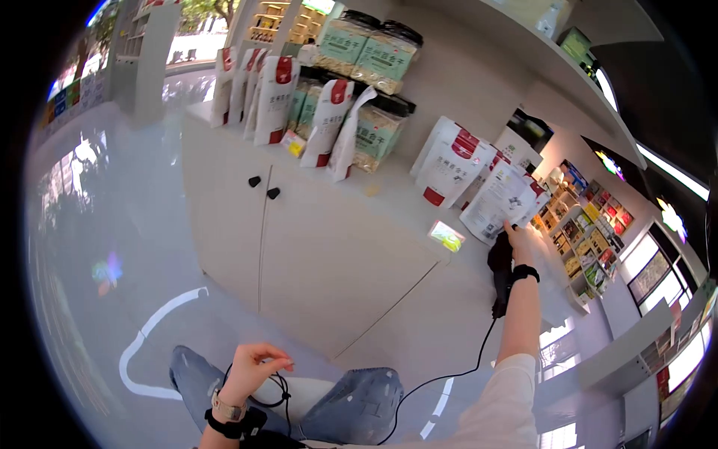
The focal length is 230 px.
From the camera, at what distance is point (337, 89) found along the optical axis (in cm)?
38.4

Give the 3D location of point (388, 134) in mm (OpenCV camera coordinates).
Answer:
(27, -213, 484)

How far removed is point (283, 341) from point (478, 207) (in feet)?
3.168

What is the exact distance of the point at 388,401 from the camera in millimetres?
532

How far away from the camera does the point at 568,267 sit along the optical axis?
2.868 meters

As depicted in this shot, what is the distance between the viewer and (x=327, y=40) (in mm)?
425

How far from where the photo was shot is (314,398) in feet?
1.758

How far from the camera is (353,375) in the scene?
0.645 metres

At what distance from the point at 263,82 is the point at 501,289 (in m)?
0.637

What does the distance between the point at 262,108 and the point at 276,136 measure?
0.292 ft

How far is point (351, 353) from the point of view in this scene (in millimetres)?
763

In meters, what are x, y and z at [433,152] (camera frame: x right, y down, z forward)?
(0.145, -0.194, 0.542)

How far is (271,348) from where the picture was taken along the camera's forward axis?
0.268m

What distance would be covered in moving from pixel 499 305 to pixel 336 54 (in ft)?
2.268

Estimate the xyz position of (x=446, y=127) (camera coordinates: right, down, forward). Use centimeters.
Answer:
(17.6, -25.4, 51.4)

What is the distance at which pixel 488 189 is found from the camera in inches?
20.50
